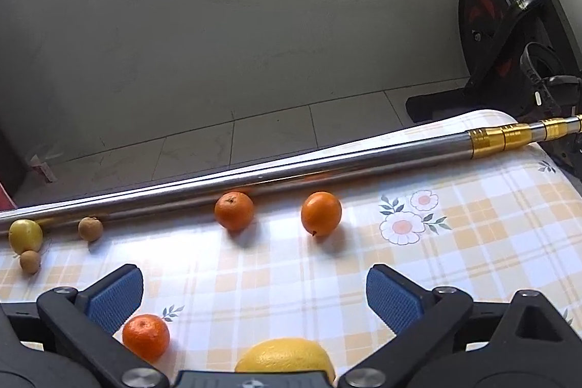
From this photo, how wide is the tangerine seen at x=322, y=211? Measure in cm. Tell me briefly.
The tangerine seen at x=322, y=211 is approximately 3.4 cm in width.
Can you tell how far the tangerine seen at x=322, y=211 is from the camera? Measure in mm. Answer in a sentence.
From the viewpoint of this photo, the tangerine seen at x=322, y=211 is 314 mm away.
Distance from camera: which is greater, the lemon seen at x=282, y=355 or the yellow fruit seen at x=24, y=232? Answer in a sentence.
Of the lemon seen at x=282, y=355 and the yellow fruit seen at x=24, y=232, the one sitting further away is the yellow fruit.
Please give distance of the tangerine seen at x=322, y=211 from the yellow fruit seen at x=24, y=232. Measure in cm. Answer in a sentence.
The distance of the tangerine seen at x=322, y=211 from the yellow fruit seen at x=24, y=232 is about 34.4 cm.
